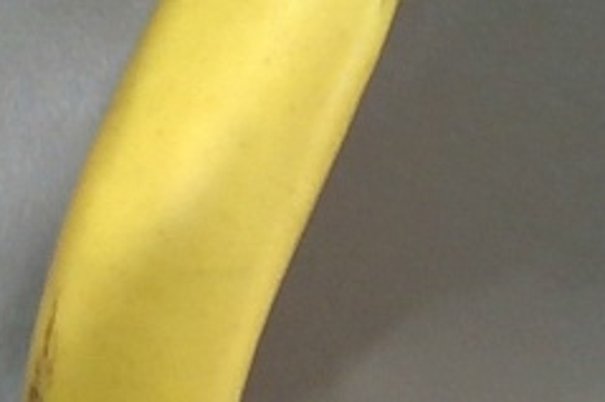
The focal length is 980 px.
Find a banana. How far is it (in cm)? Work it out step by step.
Position in the image: (254, 59)
Edge pixels: (57, 248), (270, 304)
Apparent span = √((270 − 57)² + (304 − 248)²) = 220 px
Real span ≈ 3.3 cm
Depth = focal length × real span / apparent span = 980 × 3.3 / 220 = 14.7 cm
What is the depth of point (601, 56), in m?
0.19
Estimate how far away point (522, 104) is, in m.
0.20
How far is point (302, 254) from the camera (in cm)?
20.2
